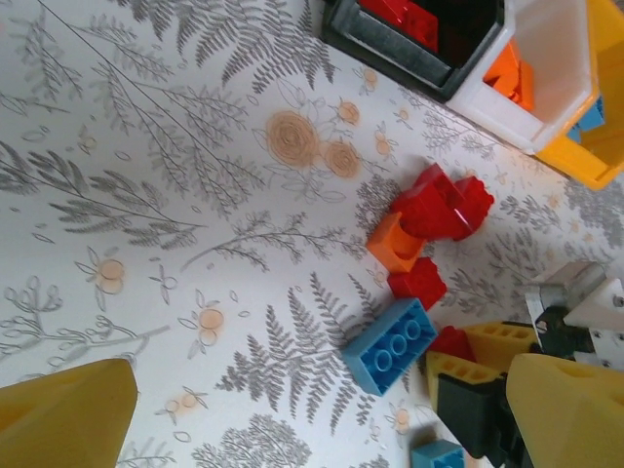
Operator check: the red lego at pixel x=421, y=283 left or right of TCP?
Right
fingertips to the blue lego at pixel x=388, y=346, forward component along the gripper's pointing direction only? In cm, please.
About 12.0cm
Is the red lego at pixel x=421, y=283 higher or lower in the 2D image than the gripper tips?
Higher
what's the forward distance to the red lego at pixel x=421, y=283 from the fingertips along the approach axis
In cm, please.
About 15.9cm
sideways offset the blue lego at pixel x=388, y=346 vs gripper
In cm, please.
Right 4.5cm
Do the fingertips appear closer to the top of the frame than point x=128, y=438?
Yes
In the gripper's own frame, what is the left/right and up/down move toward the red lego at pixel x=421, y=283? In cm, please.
Right 7.3cm / down 7.7cm
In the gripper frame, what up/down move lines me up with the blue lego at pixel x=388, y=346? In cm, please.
Down 10.1cm
